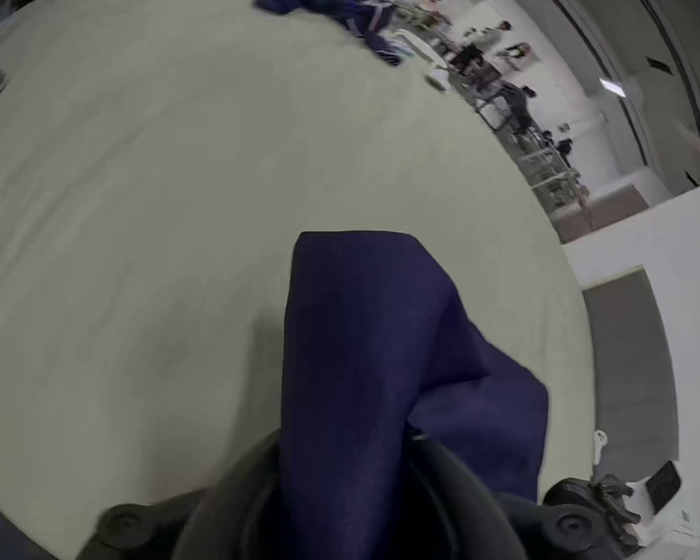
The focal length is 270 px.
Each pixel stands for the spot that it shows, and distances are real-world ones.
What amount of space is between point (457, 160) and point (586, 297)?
4.159ft

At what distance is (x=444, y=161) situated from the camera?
36.0 centimetres

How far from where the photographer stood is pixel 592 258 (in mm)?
1225

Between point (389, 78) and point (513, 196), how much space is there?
39.0 cm

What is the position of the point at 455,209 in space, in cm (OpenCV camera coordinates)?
(13.0, -9.0, 31.7)

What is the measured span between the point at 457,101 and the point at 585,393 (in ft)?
3.130

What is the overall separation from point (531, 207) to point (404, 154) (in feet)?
2.031

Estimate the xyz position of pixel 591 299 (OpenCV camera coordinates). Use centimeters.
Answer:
(122.6, 6.4, 102.3)

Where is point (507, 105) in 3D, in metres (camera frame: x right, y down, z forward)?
(1.647, -1.919, 2.233)

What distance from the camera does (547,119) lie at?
20.911 ft

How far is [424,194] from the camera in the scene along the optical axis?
0.963 ft

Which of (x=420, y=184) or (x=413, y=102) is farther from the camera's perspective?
(x=413, y=102)

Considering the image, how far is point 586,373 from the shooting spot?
26.33 inches

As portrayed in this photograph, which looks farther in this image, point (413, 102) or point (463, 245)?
point (413, 102)

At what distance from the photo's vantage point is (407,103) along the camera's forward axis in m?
0.377

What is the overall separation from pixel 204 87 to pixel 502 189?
563 millimetres

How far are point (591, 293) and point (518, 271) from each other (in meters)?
1.181

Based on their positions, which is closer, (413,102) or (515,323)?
(515,323)

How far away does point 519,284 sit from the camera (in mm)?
383

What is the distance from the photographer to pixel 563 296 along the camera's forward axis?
0.622 m

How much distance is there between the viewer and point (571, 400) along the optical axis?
45.9 cm
